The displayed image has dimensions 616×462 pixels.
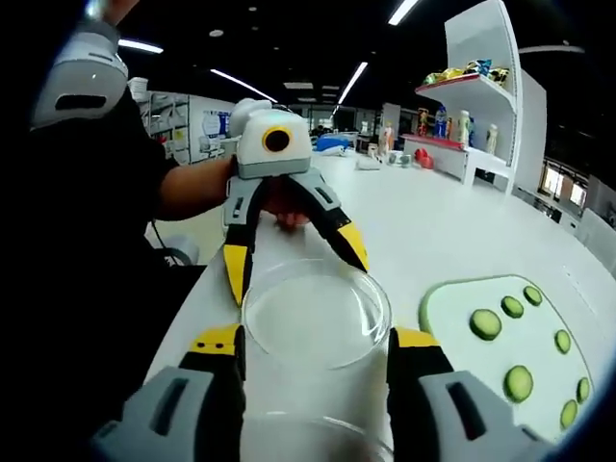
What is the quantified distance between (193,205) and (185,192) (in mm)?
26

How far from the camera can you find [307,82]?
193.01 inches

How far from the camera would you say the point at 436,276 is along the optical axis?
188 mm

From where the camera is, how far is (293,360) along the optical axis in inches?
4.43

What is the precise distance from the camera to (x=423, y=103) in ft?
14.606

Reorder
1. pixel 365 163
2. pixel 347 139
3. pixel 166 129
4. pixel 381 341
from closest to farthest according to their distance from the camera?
1. pixel 381 341
2. pixel 365 163
3. pixel 347 139
4. pixel 166 129

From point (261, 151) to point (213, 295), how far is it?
14.0 centimetres

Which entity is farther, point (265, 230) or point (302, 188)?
point (265, 230)

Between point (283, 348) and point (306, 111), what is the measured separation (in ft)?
22.680

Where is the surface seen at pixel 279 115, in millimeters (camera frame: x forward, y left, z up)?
(169, 38, 112)

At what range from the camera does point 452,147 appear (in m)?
0.714

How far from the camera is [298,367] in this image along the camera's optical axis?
0.108 m

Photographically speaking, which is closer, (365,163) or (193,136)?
(365,163)

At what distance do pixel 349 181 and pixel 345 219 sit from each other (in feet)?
1.170

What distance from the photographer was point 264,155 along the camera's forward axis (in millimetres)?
181

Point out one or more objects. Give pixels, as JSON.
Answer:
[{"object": "dish", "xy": [316, 443]}]

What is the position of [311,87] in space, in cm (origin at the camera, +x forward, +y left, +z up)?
(510.1, 24.0, 445.9)

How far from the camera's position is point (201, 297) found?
15.2 cm
